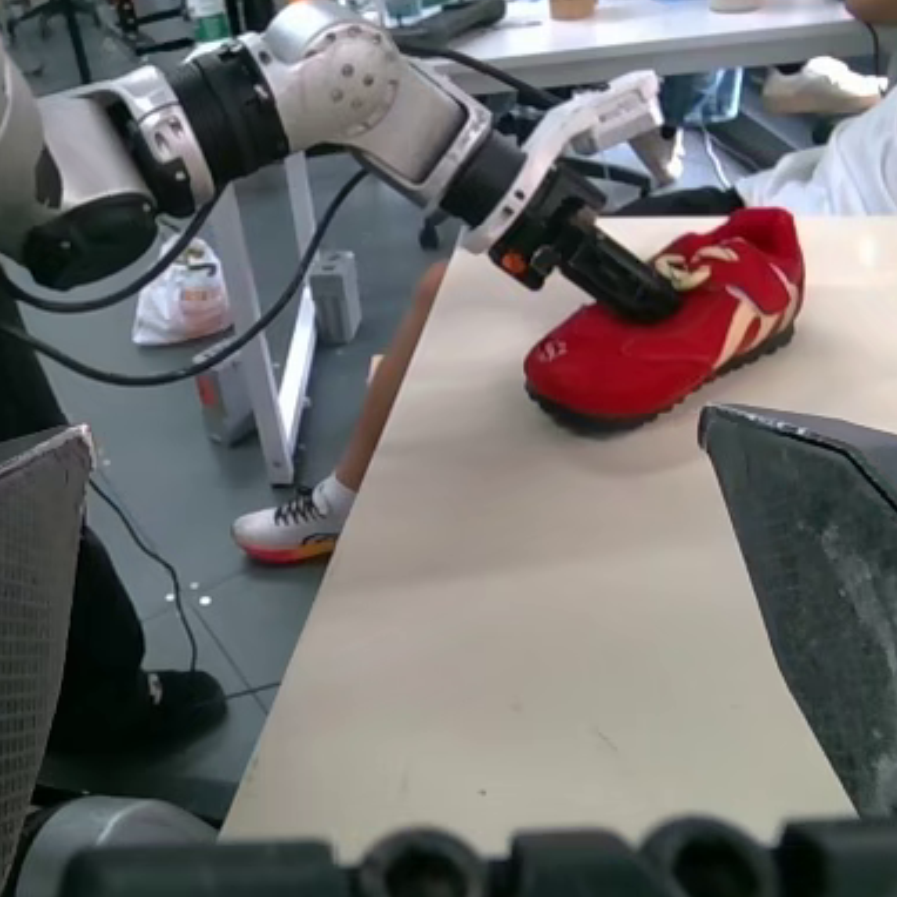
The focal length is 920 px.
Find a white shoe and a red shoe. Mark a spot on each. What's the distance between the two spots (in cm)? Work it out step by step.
White shoe: pixel (661, 156), depth ~ 47.5 cm
Red shoe: pixel (604, 372), depth ~ 41.9 cm
Difference across the image ~ 12.4 cm
Depth difference = 47.5 - 41.9 = 5.6 cm
Total distance = sqrt(difference across the image**2 + depth difference**2) = sqrt(12.4**2 + 5.6**2) = 13.6 cm
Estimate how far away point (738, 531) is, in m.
0.097
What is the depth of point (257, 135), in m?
0.412
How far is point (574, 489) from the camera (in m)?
0.404
